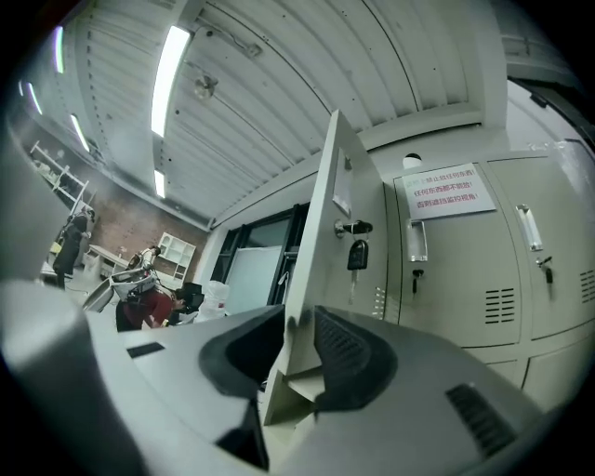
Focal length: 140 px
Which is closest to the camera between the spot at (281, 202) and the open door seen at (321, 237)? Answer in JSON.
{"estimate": "open door seen at (321, 237)"}
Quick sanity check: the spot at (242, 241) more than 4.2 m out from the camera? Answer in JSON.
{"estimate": false}
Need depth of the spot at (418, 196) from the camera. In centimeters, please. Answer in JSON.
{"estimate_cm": 28.7}
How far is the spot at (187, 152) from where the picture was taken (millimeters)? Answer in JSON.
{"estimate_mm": 1621}
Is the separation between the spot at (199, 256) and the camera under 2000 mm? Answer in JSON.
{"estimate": false}
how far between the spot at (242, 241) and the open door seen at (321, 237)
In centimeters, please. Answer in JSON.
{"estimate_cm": 317.1}
